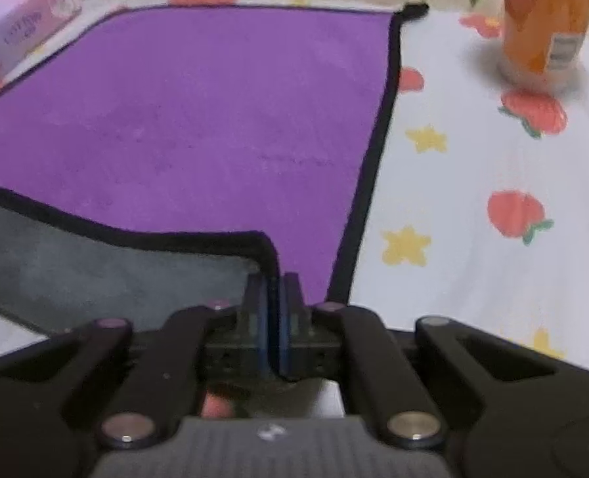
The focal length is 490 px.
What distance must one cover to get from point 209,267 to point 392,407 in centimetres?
10.8

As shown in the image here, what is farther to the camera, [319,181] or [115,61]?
[115,61]

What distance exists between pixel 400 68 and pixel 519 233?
153 millimetres

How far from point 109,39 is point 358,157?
0.885 feet

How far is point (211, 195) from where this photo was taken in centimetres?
25.5

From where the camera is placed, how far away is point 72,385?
66mm

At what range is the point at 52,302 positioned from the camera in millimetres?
179

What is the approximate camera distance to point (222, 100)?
1.013 feet

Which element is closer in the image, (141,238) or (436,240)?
(141,238)

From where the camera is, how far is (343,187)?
252mm

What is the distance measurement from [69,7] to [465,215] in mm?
445

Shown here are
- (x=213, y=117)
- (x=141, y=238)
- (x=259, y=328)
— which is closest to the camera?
(x=259, y=328)

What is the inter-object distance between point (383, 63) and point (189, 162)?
156 mm

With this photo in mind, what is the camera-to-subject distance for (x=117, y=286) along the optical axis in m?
0.171

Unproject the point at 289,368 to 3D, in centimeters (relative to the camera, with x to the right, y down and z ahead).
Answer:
(-0.1, 2.7, 9.9)

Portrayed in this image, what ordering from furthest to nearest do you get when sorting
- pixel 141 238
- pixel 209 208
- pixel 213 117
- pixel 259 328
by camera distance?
pixel 213 117
pixel 209 208
pixel 141 238
pixel 259 328

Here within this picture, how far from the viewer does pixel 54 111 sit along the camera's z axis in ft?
1.050

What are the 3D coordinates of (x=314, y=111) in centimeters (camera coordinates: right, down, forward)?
(1.2, -7.9, 29.4)

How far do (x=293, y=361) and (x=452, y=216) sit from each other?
165 mm

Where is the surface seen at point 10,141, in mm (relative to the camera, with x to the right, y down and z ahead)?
(-203, -64, 300)

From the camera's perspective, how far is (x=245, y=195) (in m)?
0.253

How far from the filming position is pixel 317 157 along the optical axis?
0.268 m

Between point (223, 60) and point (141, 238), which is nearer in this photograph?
point (141, 238)
